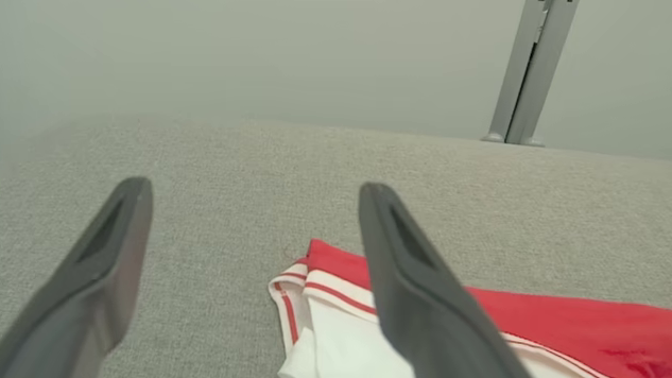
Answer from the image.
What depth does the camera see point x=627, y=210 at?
0.460 metres
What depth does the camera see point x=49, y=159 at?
0.431 metres
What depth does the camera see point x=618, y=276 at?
0.377 metres
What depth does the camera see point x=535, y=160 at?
0.533 metres
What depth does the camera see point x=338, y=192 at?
0.425 metres
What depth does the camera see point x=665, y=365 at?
0.283 metres
